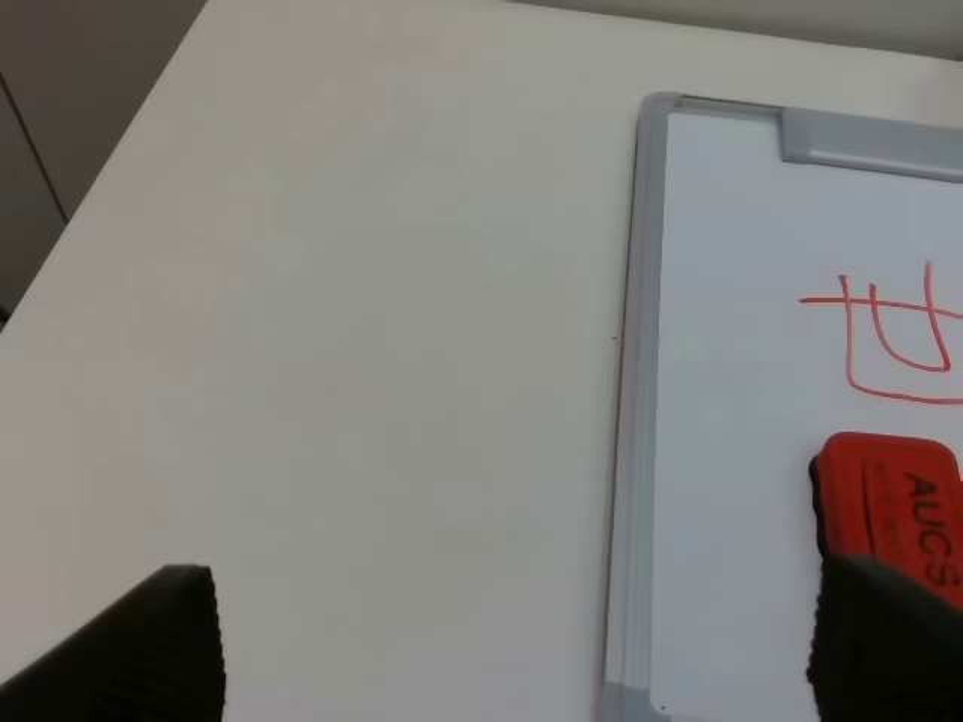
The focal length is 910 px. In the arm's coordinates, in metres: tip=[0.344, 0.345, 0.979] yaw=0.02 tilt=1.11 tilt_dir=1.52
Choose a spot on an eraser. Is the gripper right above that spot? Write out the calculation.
Eraser: at (896, 498)
Where the gripper would land: below the image
Offset right in the image ≈ 0.191 m
Offset up in the image ≈ 0.145 m
Image right, in the arm's axes = (cos(yaw), sin(yaw)) = (cos(0.02), sin(0.02)) = (1.000, 0.020)
Image up, in the arm's axes = (-sin(yaw), cos(yaw)) = (-0.020, 1.000)
Move = offset right × image right + offset up × image up = 0.191 × (1.000, 0.020) + 0.145 × (-0.020, 1.000) = (0.188, 0.149) m
Target = tip + move = (0.344, 0.345) + (0.188, 0.149) = (0.532, 0.494) m
Distance to move = √(0.188² + 0.149²) = 0.240 m
Lined up (within 0.02 m)? 0.240 ≥ 0.02, so no
